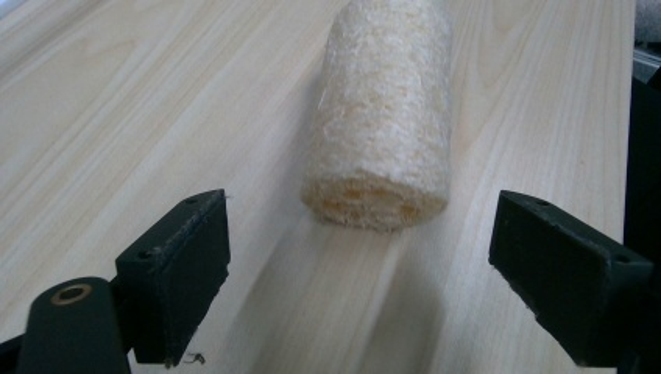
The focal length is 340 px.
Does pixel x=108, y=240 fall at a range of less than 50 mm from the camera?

No

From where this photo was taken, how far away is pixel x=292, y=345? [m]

The depth is 0.111 m.

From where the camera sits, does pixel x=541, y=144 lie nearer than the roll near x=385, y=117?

No

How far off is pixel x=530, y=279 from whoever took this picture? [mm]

Roughly 80 mm.

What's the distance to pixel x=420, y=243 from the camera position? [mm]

I'd say 129 mm.

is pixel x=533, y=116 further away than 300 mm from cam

No

